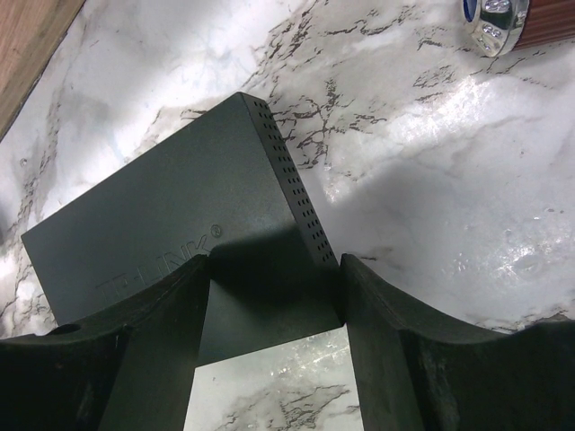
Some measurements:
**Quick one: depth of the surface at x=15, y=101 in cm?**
21.2 cm

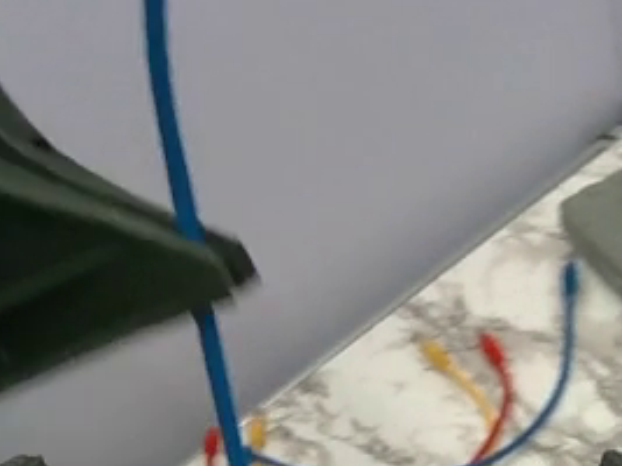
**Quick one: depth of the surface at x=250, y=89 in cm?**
78.0 cm

